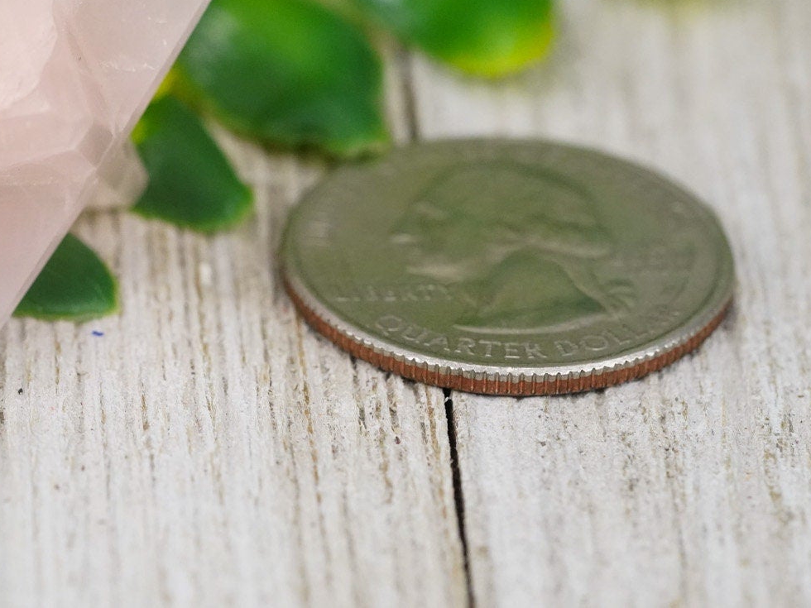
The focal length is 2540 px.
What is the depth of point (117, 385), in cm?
13.7
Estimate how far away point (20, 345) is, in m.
0.14
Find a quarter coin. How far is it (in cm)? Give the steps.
Position in the image: (508, 264)
Edges: (283, 254), (733, 277)
Span in the image = sqrt((733 - 283)^2 + (277 - 254)^2) = 451 px
Actual span ≈ 2.5 cm
Distance = focal length * actual span / span in the image = 2540 * 2.5 / 451 = 14.1 cm
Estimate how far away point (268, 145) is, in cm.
15.5
